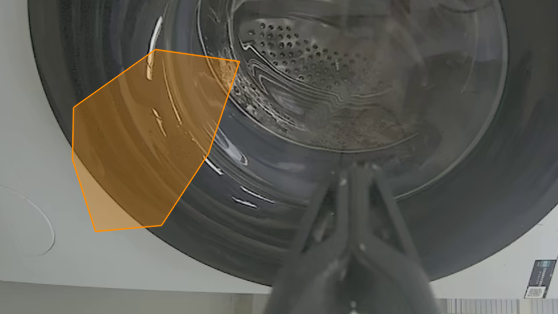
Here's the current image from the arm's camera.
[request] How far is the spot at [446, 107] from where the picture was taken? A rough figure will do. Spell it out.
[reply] Forty-seven centimetres.
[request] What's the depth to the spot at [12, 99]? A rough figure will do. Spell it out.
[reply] Fifty-three centimetres.
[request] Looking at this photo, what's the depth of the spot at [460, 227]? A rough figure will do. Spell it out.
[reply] Forty-seven centimetres.
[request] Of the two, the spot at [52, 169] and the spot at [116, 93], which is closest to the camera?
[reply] The spot at [116, 93].
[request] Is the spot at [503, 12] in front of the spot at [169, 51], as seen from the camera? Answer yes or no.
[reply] Yes.
